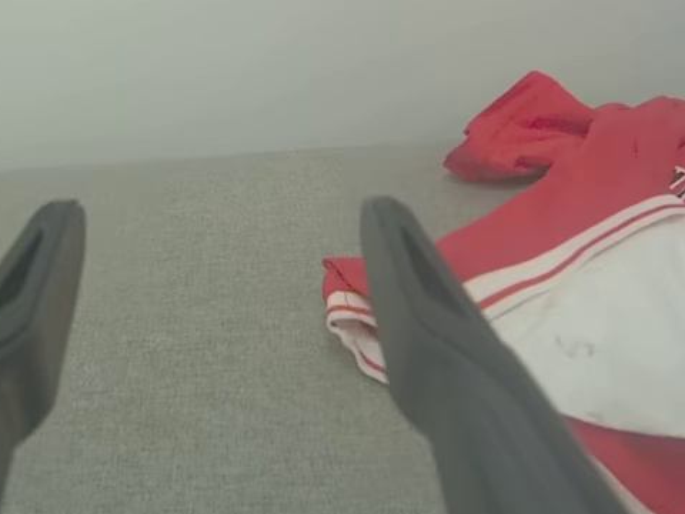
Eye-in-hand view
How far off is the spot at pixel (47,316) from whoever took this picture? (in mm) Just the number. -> 83
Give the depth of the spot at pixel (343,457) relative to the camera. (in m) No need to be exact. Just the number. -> 0.26
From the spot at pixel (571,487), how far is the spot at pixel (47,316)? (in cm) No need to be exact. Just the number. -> 6
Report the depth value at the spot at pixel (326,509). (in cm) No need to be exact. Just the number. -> 24
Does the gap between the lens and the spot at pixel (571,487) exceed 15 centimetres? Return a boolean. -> false
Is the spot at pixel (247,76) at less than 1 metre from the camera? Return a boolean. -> true
